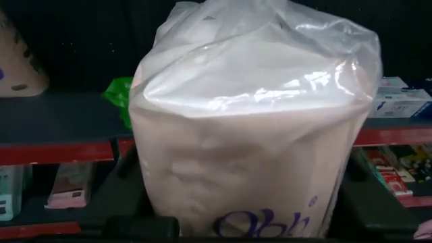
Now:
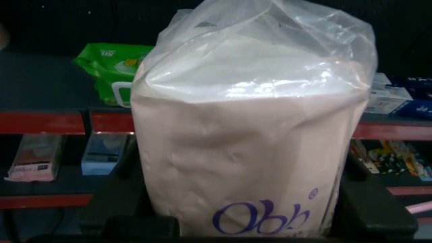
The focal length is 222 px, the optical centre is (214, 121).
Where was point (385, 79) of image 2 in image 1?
[401, 83]
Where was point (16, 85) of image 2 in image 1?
[55, 120]
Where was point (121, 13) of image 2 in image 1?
[140, 48]
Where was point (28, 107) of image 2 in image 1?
[65, 139]
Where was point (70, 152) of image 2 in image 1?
[100, 178]
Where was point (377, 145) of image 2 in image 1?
[409, 151]
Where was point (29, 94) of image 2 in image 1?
[65, 127]
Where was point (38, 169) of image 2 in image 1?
[73, 196]
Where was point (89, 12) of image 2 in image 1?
[113, 51]
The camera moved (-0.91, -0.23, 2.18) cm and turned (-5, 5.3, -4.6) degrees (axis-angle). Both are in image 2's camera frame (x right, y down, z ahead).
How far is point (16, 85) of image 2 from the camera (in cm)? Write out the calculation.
Same point in image 1: (55, 120)
Lens distortion: small
Without the rotation = (55, 120) rotated by (5, -5.3, 4.6) degrees = (22, 85)
Disparity in x = 22 − 16 = 6 px, too small to triangulate
Depth by eye ≈ 38.0 cm
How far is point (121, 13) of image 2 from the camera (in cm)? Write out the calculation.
Same point in image 1: (140, 48)
Lens distortion: small
Without the rotation = (140, 48) rotated by (5, -5.3, 4.6) degrees = (121, 16)
Disparity in y = 16 − 13 = 3 px, too small to triangulate
Depth by eye ≈ 52.5 cm
